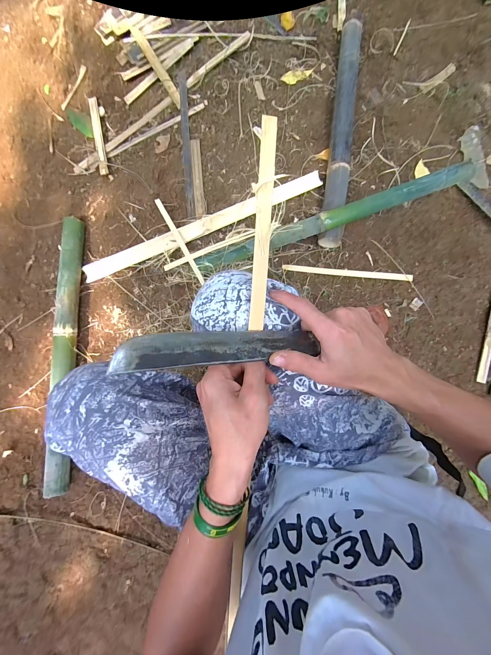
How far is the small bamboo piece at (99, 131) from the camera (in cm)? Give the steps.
Opposite edges: (92, 97), (104, 176)
Real size: about 24.0 cm
Size in the image = sqrt((104 - 92)^2 + (176 - 97)^2) = 80 px
Focal length: about 270 px
Depth = focal length * real size / size in the image = 270 * 24.0 / 80 = 81.0 cm
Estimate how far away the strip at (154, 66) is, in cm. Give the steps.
Opposite edges: (131, 26), (180, 106)
Real size: about 26.8 cm
Size in the image = sqrt((180 - 131)^2 + (106 - 26)^2) = 94 px
Depth = focal length * real size / size in the image = 270 * 26.8 / 94 = 77.0 cm
